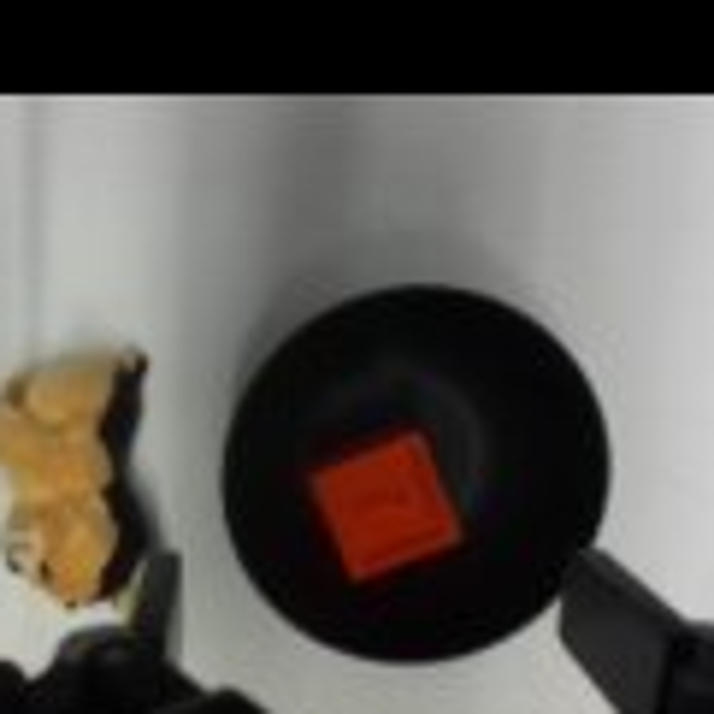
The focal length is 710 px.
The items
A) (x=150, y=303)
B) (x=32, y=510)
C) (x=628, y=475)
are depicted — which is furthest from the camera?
(x=628, y=475)

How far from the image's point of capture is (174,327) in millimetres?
373

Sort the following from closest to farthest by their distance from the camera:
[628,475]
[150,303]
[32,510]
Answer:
[32,510] → [150,303] → [628,475]

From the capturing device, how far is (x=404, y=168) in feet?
1.281

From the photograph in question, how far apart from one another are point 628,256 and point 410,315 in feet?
0.426

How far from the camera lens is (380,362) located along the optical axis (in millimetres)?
381

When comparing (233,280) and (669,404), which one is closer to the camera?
(233,280)

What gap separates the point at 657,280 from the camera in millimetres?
410

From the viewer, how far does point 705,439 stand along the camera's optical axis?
16.33 inches

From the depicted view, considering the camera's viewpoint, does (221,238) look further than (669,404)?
No

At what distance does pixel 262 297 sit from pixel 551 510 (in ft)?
0.594

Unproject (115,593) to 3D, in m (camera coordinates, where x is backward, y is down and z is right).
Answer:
(-0.323, 0.114, -0.117)

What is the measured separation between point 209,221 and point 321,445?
0.426 feet

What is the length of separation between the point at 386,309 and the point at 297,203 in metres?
0.083

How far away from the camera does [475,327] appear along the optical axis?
13.87 inches

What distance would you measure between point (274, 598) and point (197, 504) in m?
0.081

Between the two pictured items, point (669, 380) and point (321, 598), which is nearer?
point (321, 598)

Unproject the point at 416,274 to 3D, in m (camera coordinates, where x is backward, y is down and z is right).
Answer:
(-0.391, -0.042, 0.029)

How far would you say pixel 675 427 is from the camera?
16.24 inches

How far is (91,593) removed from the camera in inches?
12.32

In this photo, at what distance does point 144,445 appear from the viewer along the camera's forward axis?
1.214 ft

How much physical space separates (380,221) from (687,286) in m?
0.164

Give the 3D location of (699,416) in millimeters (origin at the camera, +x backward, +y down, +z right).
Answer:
(-414, 34, 181)
